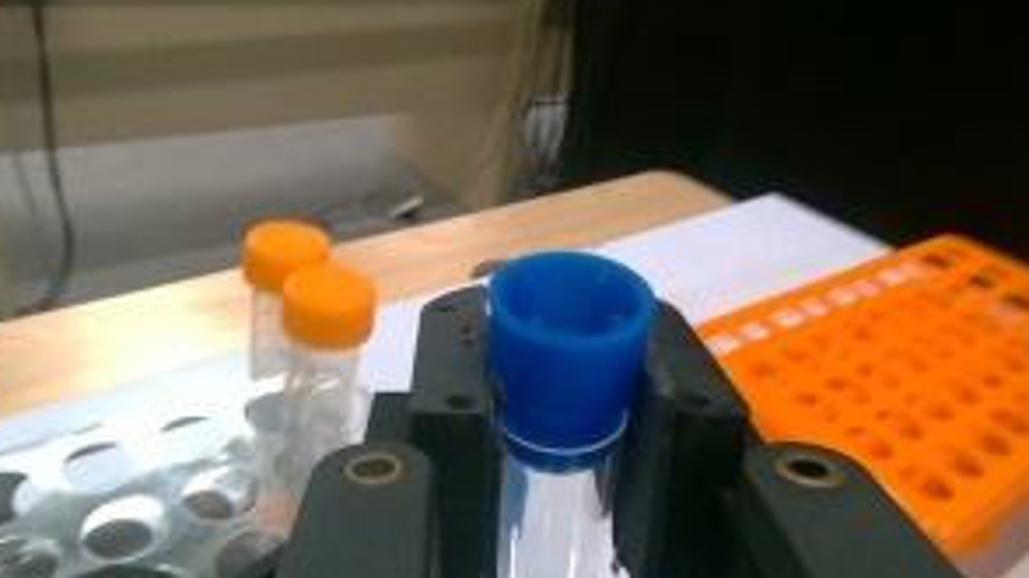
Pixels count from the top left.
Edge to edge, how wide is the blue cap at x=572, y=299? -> Approx. 1.8 cm
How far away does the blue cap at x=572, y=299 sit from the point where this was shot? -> Approx. 10.8 cm
